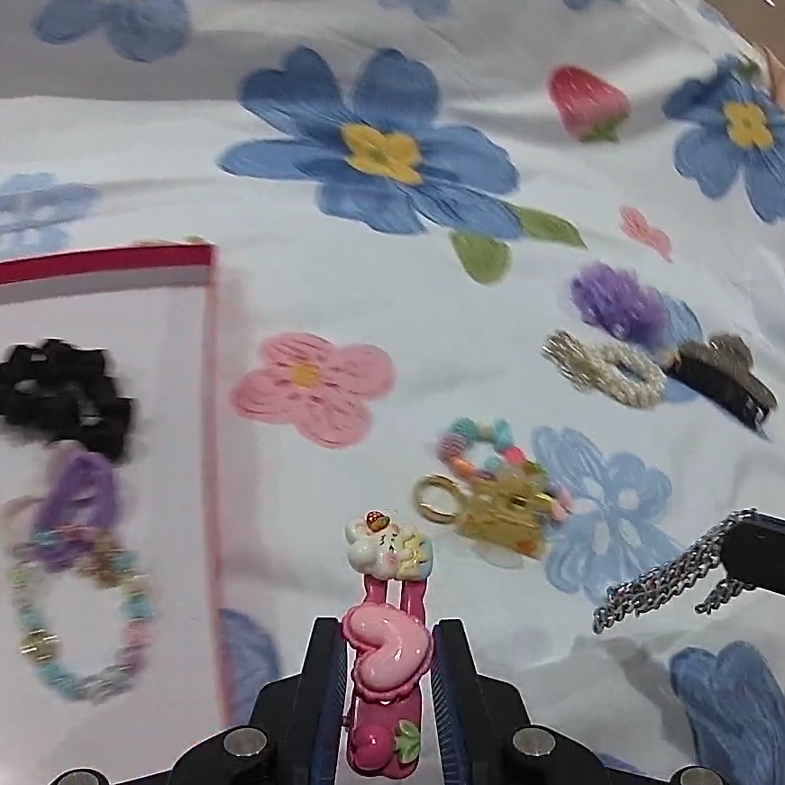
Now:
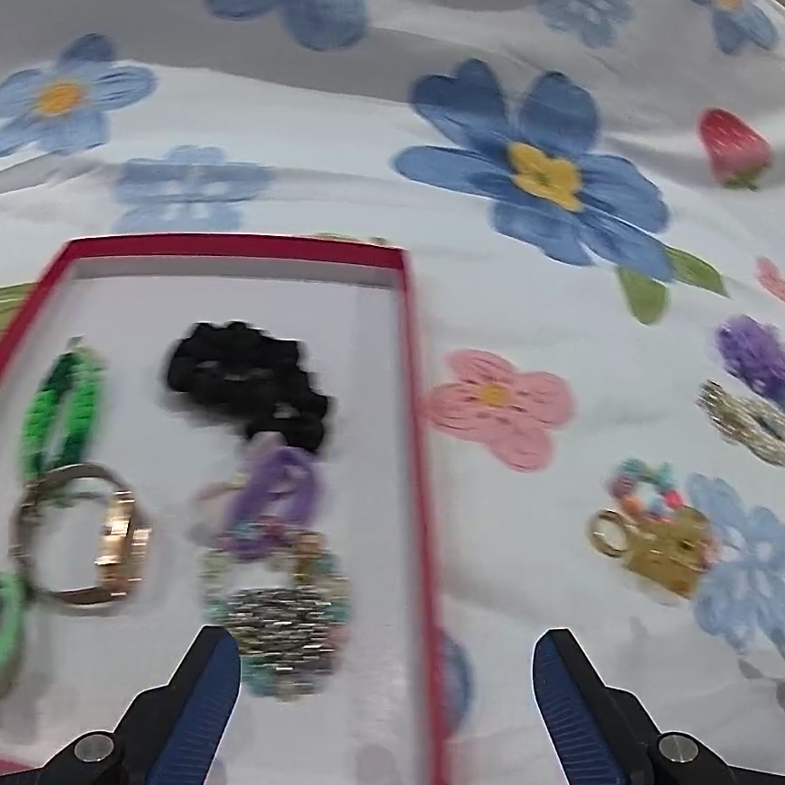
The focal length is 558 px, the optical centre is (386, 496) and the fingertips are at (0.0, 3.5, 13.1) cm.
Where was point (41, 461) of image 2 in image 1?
out of view
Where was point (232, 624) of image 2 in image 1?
[44, 631]
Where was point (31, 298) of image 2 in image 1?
out of view
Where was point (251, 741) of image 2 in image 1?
[61, 746]
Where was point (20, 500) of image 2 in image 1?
out of view
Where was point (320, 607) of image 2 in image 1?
[122, 605]
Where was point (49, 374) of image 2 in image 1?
out of view
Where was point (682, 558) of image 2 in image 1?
[513, 515]
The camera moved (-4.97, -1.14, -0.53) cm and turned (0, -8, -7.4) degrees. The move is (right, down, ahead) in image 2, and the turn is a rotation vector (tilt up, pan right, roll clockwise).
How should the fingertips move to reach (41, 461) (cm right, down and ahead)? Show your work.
Match in image 1: out of view, so can't triangulate
Estimated depth ≈ 20.9 cm
Right of the camera ≈ -15.0 cm
Down from the camera ≈ -1.5 cm
Offset = (right, down, depth) - fingertips = (-15.0, -1.5, 20.9) - (0.0, 3.5, 13.1) = (-15.0, -5.0, 7.8) cm
Between the fingers? no
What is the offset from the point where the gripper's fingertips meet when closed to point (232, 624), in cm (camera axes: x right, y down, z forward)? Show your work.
Match in image 1: (44, 631)
Lens distortion: too large to triangulate
Estimated depth ≈ 19.1 cm
Right of the camera ≈ -5.5 cm
Down from the camera ≈ 4.6 cm
Offset = (right, down, depth) - fingertips = (-5.5, 4.6, 19.1) - (0.0, 3.5, 13.1) = (-5.5, 1.1, 6.0) cm
Between the fingers? no
